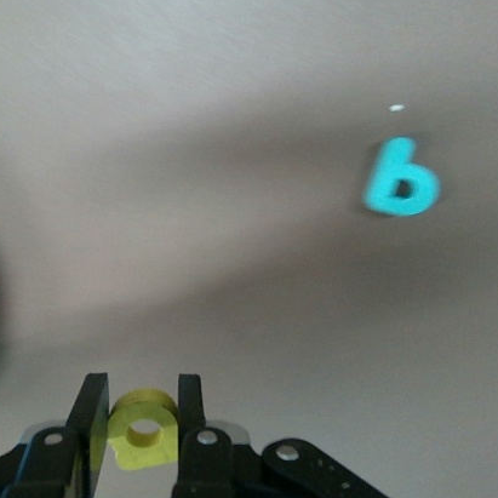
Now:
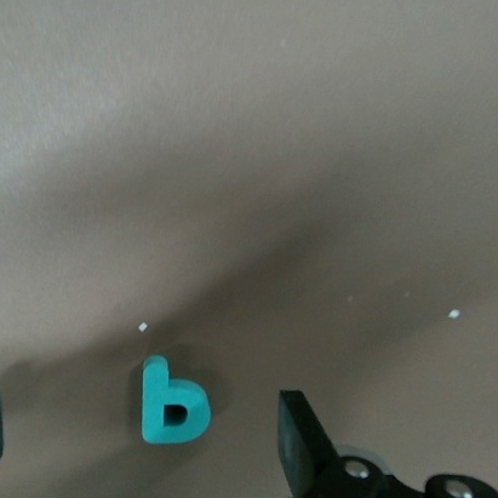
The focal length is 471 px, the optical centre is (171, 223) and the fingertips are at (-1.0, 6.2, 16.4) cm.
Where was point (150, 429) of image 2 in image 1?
[380, 196]
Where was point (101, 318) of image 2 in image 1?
[354, 98]
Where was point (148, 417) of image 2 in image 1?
[381, 185]
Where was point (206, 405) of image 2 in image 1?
[434, 183]
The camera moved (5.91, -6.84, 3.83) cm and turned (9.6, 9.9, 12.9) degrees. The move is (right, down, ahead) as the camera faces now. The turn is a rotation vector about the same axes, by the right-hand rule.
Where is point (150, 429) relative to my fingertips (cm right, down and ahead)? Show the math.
In image 1: (380, 196)
Lens distortion: small
With the camera's turn undone = (380, 196) rotated by (-9.6, -9.9, -12.9) degrees = (287, 239)
Disparity in y = 239 - 429 = -190 px
Pixels from centre = 239 - 223 = 16 px
Depth = (focal length * move down - pixels from centre * move ahead) / disparity = (471 * (-6.84) - 16 * 3.83) / (-190) = (-3221.64 - 61.28) / (-190) = -3282.92 / (-190) = 17.3 cm
Right of the camera = (x - centre x) * depth / focal length = (150 - 171) * 17.3 / 471 = -0.8 cm
Down from the camera = (y - centre y) * depth / focal length = (429 - 223) * 17.3 / 471 = 7.6 cm
From the fingertips = (right, down, depth) - fingertips = (-0.8, 7.6, 17.3) - (-1.0, 6.2, 16.4) = (0.2, 1.4, 0.9) cm
Is that point where the fingertips would close? maybe
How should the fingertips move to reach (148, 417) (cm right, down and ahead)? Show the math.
In image 1: (381, 185)
Lens distortion: small
With the camera's turn undone = (381, 185) rotated by (-9.6, -9.9, -12.9) degrees = (285, 229)
Disparity in y = 229 - 417 = -188 px
Pixels from centre = 229 - 223 = 6 px
Depth = (focal length * move down - pixels from centre * move ahead) / disparity = (471 * (-6.84) - 6 * 3.83) / (-188) = (-3221.64 - 22.98) / (-188) = -3244.62 / (-188) = 17.3 cm
Right of the camera = (x - centre x) * depth / focal length = (148 - 171) * 17.3 / 471 = -0.8 cm
Down from the camera = (y - centre y) * depth / focal length = (417 - 223) * 17.3 / 471 = 7.1 cm
From the fingertips = (right, down, depth) - fingertips = (-0.8, 7.1, 17.3) - (-1.0, 6.2, 16.4) = (0.2, 0.9, 0.9) cm
Is that point where the fingertips would close? maybe
